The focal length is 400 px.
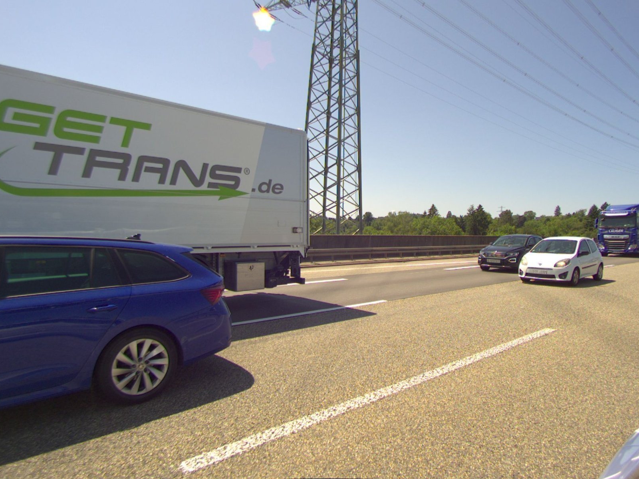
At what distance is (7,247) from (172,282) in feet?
4.22

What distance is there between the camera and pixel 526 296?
31.4 ft

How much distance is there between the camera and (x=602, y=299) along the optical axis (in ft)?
29.8

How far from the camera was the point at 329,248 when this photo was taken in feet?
63.3

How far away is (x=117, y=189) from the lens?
625 cm

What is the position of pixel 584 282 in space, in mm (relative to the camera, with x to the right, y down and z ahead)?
(8469, 1308, 12450)

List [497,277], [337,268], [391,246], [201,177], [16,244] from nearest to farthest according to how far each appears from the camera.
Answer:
[16,244], [201,177], [497,277], [337,268], [391,246]

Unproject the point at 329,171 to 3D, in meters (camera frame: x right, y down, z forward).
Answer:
(1.46, -9.32, 56.41)

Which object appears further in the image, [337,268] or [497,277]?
[337,268]

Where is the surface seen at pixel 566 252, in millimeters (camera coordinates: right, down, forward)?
(7654, 389, 12084)

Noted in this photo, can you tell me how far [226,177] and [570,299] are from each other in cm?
826

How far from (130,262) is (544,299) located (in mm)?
9007

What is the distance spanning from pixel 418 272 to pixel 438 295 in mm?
6098

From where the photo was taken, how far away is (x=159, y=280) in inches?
149

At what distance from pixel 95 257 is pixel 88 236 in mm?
1094

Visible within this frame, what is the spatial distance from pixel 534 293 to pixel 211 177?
830cm

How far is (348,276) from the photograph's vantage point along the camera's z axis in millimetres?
14290

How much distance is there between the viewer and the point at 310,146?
337 inches

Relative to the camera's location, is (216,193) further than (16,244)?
Yes

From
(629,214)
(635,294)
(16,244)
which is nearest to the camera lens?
(16,244)

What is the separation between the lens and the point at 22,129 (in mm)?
5514

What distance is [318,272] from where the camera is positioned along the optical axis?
15490 millimetres

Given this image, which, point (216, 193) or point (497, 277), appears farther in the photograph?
point (497, 277)
